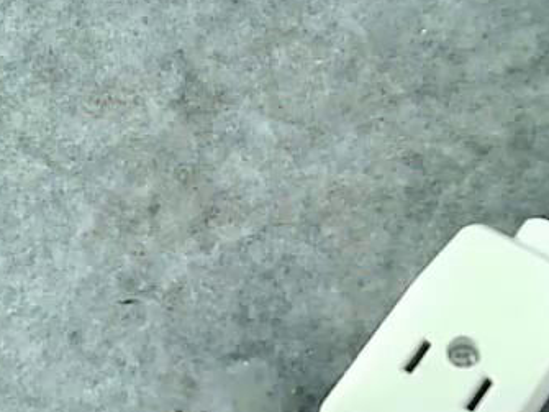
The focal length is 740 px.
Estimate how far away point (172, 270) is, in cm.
16.6
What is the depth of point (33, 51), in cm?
19.0
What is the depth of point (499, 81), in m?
0.159
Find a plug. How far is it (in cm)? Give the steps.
Location: (441, 394)
Edges: (397, 304), (541, 405)
Apparent size = sqrt((541 - 397)**2 + (405 - 304)**2) = 176 px
Actual size ~ 2.9 cm
Depth = focal length * actual size / apparent size = 740 * 2.9 / 176 = 12.2 cm
